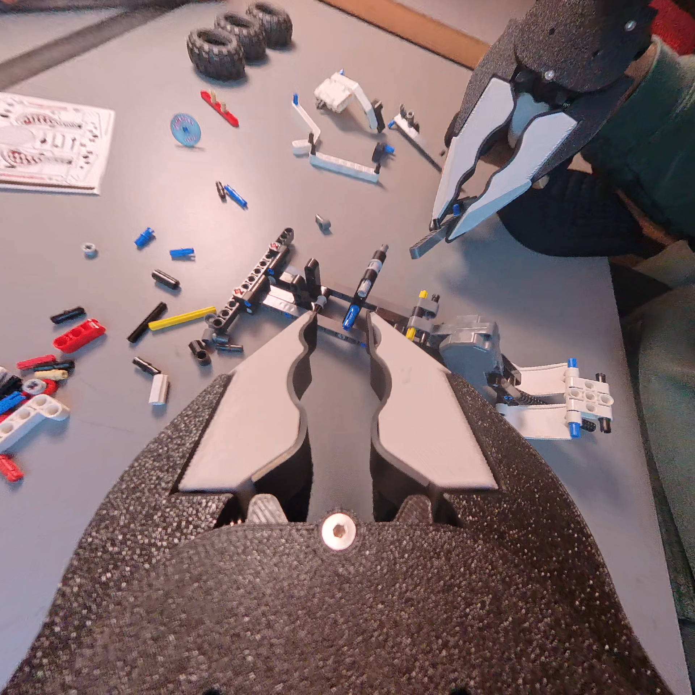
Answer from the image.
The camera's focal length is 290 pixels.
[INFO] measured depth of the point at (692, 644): 17.2 centimeters.
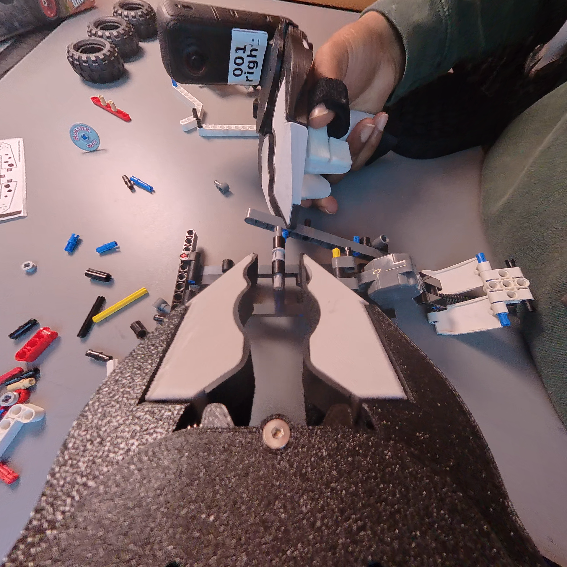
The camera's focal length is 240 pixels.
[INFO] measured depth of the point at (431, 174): 26.9 centimeters.
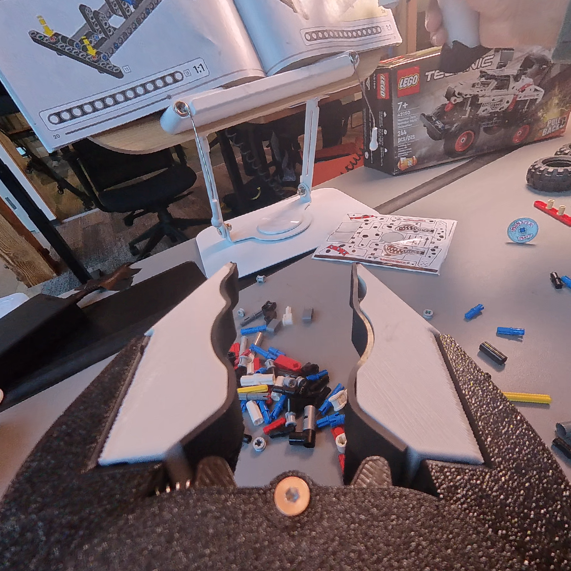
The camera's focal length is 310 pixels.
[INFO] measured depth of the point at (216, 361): 8.4 centimeters.
